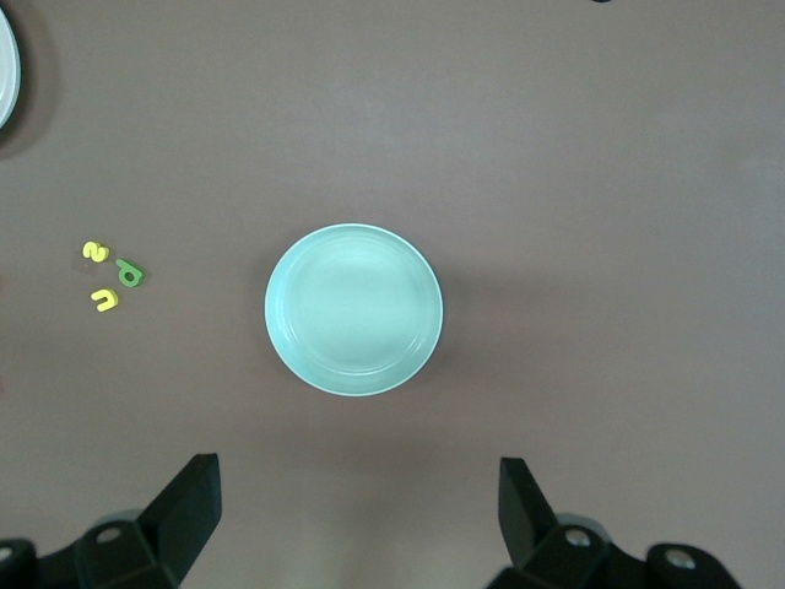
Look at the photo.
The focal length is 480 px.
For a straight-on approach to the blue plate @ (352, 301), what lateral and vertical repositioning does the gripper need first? Approximately 35 mm left and 9 mm up.
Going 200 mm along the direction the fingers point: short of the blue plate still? Yep.
